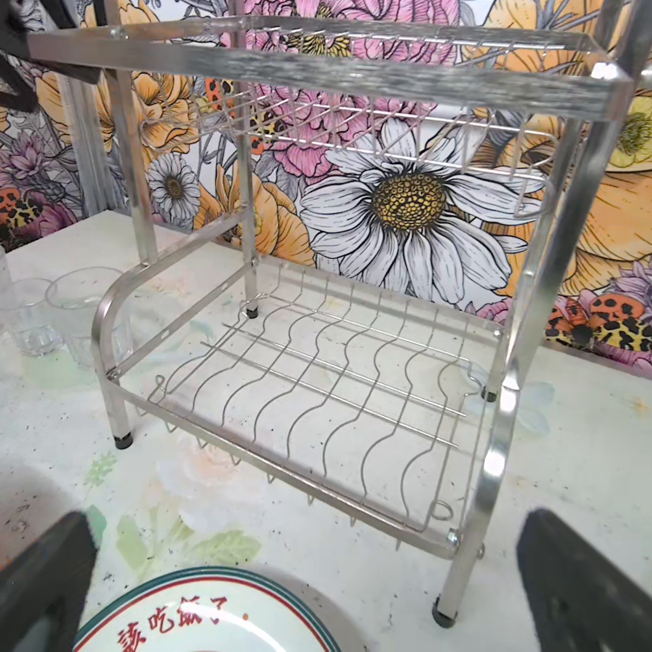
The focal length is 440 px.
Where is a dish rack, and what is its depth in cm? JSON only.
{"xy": [350, 385], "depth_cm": 49.3}
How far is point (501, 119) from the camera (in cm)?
51.3
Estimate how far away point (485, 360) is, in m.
0.536
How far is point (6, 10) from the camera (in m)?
0.244
